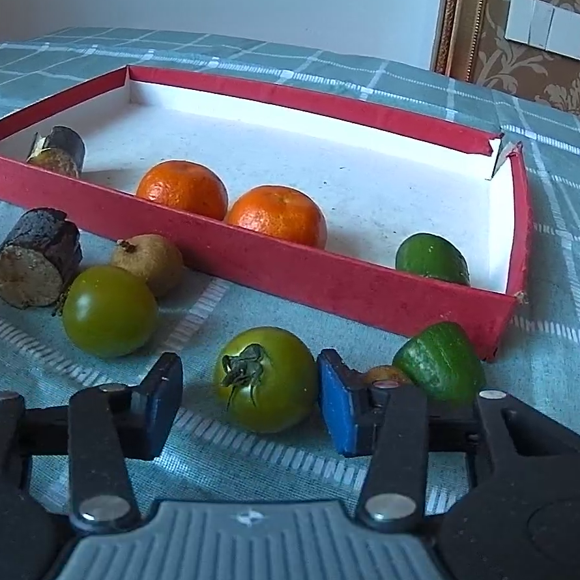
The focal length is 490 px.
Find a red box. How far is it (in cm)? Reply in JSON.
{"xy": [385, 173], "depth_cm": 31.8}
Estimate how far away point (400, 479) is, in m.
0.062
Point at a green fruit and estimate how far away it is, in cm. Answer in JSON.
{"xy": [110, 309], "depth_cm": 16.7}
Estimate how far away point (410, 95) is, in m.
0.500
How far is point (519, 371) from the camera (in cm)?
18.1
